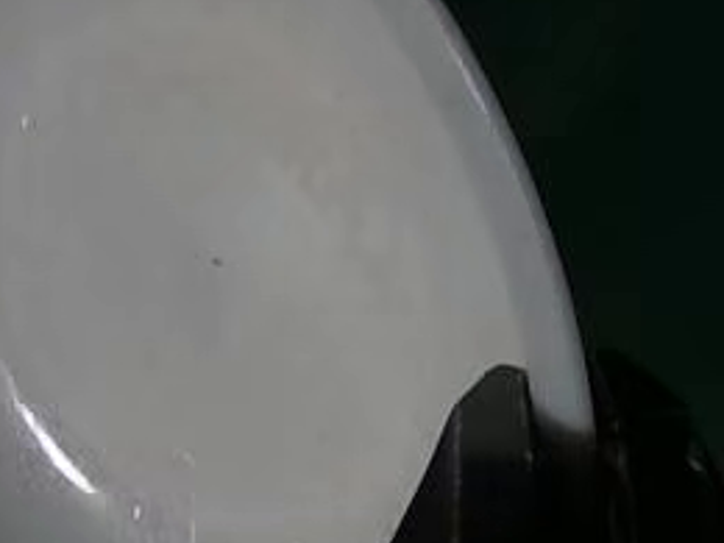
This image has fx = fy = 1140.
the surface at column 630, row 366–the surface at column 37, row 6 distance	3.4 inches
Euclidean the surface at column 168, row 196–the white plate at column 48, row 243	0.9 inches
sensor-to-surface at column 265, row 235 distance	5.4 inches
the white plate at column 48, row 243 distance from lens	6.2 inches
Distance (the surface at column 226, row 499, the surface at column 455, row 446)	3.0 inches
sensor-to-surface at column 168, row 196 distance	5.7 inches
foreground pick, the surface at column 37, row 6 vs the surface at column 455, row 446	The surface at column 455, row 446
the surface at column 265, row 235 / the surface at column 135, row 112 distance	0.9 inches
